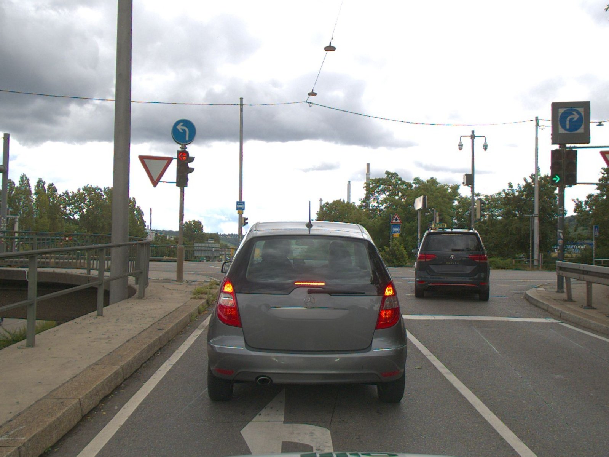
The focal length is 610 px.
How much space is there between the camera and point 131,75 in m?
11.7

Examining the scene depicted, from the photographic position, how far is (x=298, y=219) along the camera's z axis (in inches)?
241

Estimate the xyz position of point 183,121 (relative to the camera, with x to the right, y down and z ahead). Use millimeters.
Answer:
(-3006, -2528, 15331)

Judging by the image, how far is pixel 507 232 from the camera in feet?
170

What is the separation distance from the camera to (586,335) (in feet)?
30.6

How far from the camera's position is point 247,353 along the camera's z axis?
5044 mm

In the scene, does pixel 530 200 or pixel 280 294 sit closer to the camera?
pixel 280 294

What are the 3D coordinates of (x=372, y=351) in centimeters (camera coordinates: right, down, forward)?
(56, 97, 510)

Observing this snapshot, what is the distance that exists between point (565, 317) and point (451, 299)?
9.99 ft

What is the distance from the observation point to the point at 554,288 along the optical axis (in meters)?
16.5

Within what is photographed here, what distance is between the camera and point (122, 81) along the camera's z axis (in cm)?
1160

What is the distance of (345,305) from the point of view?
5026 millimetres

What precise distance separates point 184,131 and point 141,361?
31.6ft

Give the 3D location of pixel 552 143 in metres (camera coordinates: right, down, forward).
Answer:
(6.22, -2.03, 15.29)

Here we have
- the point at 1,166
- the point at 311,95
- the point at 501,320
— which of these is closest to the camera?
the point at 501,320

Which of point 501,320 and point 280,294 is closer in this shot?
point 280,294

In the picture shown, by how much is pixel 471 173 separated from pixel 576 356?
876 inches

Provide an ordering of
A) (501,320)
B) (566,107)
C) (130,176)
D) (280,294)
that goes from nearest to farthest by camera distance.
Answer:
(280,294) → (501,320) → (130,176) → (566,107)

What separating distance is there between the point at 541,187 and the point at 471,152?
22699mm

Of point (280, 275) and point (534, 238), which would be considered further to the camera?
point (534, 238)

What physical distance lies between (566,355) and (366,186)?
69242mm

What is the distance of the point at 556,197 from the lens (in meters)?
49.2

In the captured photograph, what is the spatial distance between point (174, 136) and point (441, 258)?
7.06m
